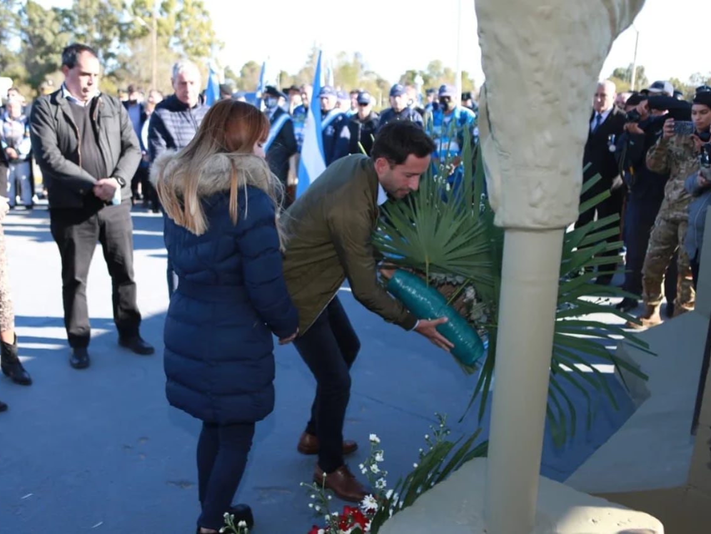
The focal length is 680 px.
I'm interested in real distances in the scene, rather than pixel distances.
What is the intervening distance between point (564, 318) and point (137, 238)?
316 inches

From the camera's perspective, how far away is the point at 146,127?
36.6 feet

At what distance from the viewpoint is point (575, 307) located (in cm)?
226

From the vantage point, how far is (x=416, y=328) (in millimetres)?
2603

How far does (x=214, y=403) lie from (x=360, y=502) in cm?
94

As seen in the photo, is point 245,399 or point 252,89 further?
point 252,89

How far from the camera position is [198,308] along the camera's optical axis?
2485 mm

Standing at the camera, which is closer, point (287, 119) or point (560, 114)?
point (560, 114)

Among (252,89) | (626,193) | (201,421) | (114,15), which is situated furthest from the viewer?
(252,89)

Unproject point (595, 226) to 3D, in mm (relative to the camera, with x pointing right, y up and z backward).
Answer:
(773, 131, -2218)

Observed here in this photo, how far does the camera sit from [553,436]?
7.61 feet

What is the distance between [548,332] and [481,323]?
3.46 ft

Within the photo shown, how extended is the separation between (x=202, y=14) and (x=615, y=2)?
188ft

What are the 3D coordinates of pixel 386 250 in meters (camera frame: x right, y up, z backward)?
(0.12, 0.07, -2.70)

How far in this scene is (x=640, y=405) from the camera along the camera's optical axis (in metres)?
3.36

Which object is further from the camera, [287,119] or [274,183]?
[287,119]

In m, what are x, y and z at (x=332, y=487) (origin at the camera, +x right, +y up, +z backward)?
(-0.11, -1.01, -3.13)

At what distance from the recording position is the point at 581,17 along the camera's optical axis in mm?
1247

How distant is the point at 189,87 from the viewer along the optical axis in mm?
5092

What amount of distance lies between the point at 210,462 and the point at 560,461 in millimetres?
1793

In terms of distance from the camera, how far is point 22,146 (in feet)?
37.6

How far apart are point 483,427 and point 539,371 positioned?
2.41 metres

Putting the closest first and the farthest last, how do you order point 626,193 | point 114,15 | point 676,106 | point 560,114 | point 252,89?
point 560,114 < point 676,106 < point 626,193 < point 114,15 < point 252,89
